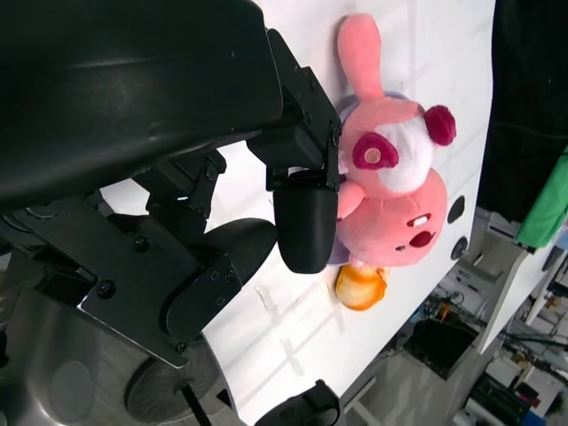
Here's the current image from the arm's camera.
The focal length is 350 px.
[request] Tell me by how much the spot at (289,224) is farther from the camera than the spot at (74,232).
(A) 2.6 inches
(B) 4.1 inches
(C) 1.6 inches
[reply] A
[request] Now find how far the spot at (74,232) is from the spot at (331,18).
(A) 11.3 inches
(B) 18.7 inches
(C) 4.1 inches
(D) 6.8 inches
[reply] A
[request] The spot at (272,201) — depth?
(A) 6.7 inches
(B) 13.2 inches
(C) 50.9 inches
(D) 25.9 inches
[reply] B
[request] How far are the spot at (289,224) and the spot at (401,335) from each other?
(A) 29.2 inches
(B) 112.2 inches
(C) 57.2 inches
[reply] C
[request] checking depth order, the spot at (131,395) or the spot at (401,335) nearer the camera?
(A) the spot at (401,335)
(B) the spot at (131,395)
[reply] B
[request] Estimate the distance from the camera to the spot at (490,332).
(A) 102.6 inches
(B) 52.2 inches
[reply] B
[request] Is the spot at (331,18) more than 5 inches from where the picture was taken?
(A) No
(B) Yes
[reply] B
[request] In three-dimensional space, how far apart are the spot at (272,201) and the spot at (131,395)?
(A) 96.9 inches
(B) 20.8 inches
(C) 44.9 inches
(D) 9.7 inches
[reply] C
